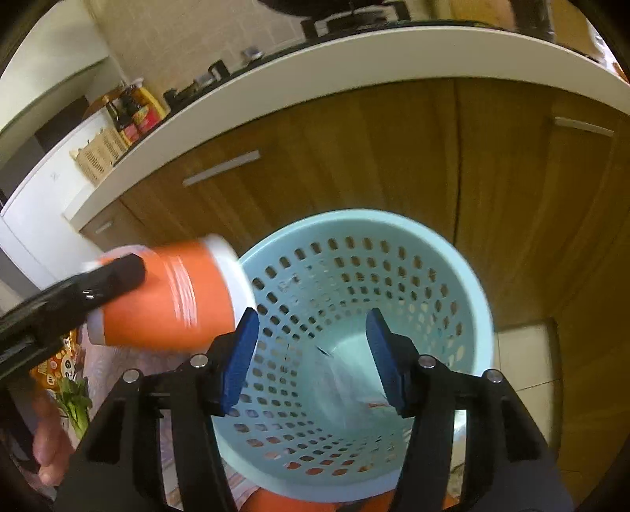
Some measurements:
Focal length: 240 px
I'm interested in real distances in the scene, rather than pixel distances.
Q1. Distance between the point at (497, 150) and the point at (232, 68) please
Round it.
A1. Somewhere around 83 centimeters.

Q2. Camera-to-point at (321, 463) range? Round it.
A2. Looks like 16 centimeters.

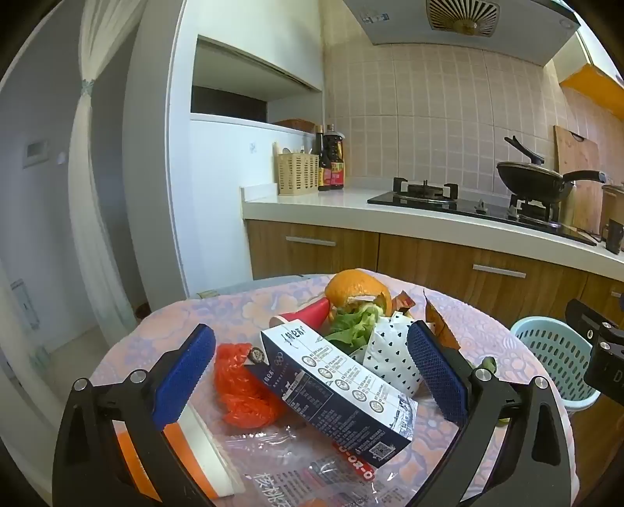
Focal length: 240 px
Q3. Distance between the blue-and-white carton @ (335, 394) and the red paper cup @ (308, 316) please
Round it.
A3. Somewhere around 11 centimeters.

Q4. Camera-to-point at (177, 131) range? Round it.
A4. Looks like 42 centimeters.

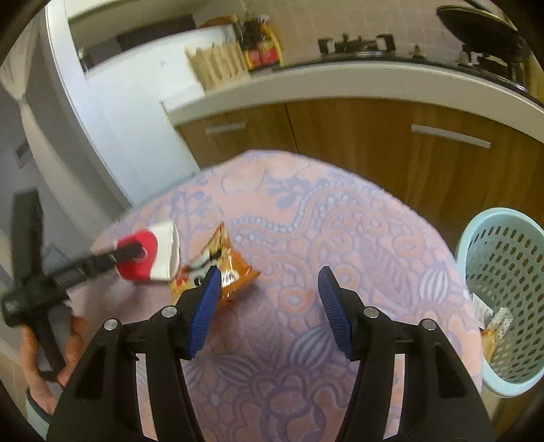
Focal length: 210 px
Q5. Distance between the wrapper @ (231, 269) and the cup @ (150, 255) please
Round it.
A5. Somewhere around 10 centimeters.

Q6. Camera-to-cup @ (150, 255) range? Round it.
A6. Looks like 19 centimeters.

